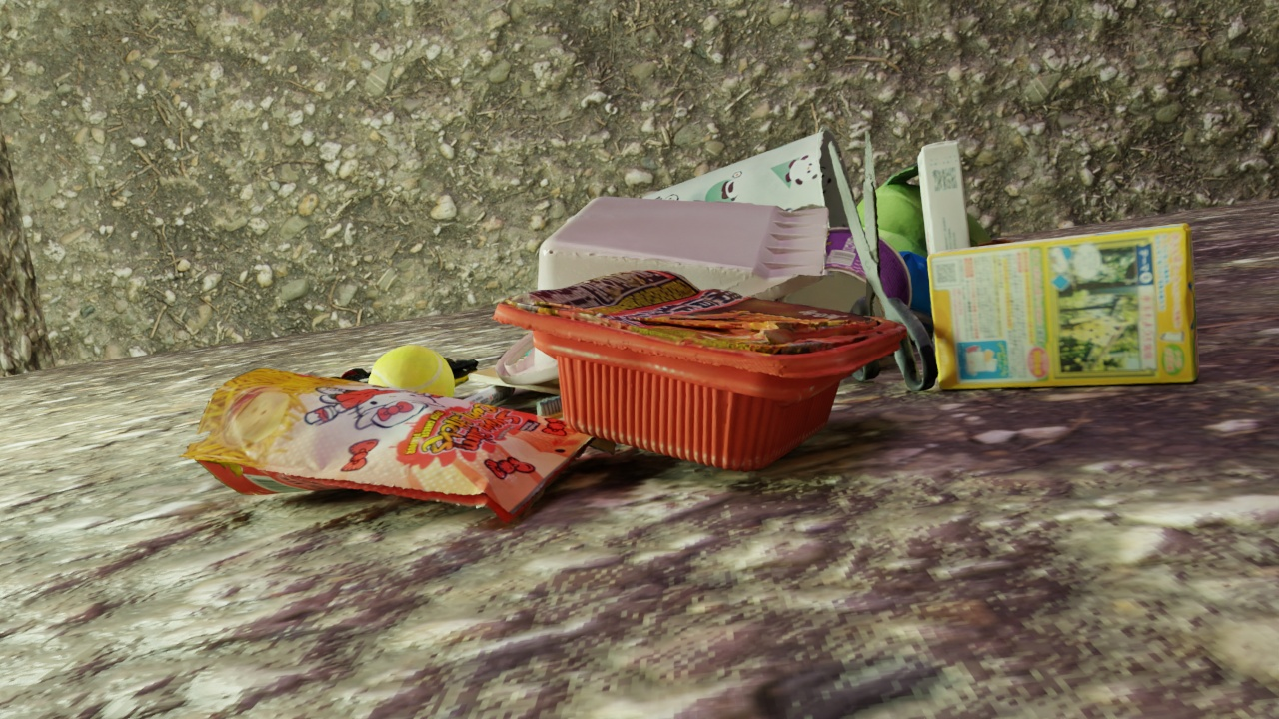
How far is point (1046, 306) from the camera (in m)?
0.525
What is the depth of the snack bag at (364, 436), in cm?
49.7
